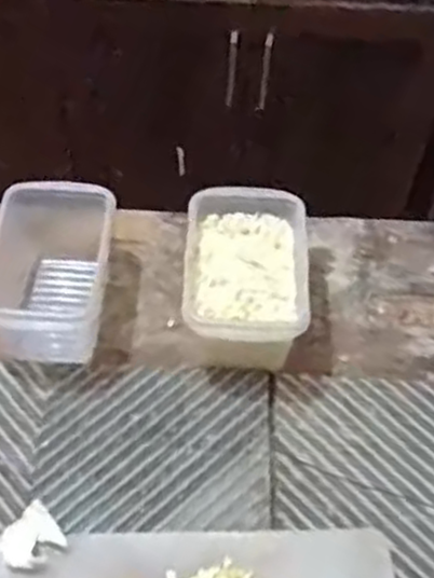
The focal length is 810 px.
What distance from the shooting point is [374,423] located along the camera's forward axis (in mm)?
714

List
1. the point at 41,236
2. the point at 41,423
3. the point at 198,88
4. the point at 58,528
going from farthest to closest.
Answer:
the point at 198,88 → the point at 41,236 → the point at 41,423 → the point at 58,528

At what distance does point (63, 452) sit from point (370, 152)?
91.2 centimetres

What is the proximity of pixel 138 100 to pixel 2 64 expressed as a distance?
243 millimetres

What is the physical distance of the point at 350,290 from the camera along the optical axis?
0.81m

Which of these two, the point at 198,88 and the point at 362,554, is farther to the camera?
the point at 198,88

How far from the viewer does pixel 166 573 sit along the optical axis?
0.63m

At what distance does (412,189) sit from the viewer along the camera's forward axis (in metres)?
1.45

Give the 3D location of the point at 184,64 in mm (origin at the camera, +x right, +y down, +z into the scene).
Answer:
(-56, -381, 1355)

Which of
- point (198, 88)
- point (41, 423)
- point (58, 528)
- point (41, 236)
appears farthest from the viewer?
point (198, 88)

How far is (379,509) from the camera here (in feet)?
2.19

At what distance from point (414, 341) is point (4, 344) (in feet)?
1.25

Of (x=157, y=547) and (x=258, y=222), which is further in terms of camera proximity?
(x=258, y=222)

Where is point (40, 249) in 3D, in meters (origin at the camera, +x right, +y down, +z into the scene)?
(-0.182, -0.041, 0.819)

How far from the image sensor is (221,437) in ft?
2.32

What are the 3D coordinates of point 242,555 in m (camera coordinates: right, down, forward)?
(0.019, 0.206, 0.637)

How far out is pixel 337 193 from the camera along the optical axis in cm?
145.6

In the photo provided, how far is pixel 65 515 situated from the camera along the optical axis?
2.154 feet

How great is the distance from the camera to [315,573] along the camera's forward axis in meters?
0.63

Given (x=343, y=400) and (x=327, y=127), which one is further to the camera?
(x=327, y=127)

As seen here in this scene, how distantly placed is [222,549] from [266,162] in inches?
35.71

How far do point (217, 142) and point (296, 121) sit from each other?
0.463 ft

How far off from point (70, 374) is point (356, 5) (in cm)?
83.7
